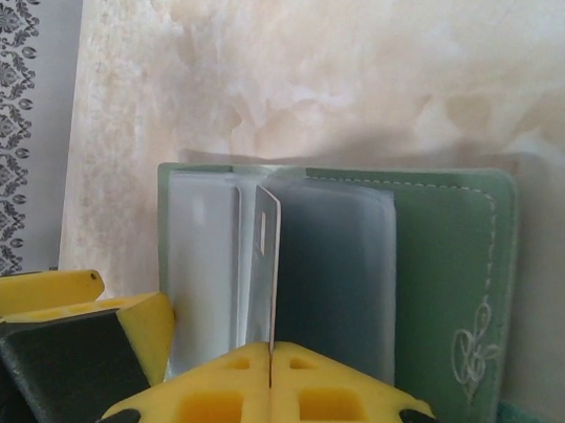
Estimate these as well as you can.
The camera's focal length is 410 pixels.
From the lens, point (136, 193) is about 10.0 inches away.
A straight line from point (150, 339) to point (432, 368) would be 4.1 inches long.
Depth comparison of point (150, 339) and point (432, 368): the farther is point (150, 339).
The estimated distance from point (294, 220) to point (434, 363) is 2.0 inches.
Of point (269, 70) and point (434, 363), the one with the larger depth is point (269, 70).
Of point (294, 220) and point (432, 113), the one farther from the camera is point (294, 220).
The Euclidean distance from point (136, 193) to point (432, 113) measures 8.1 inches.
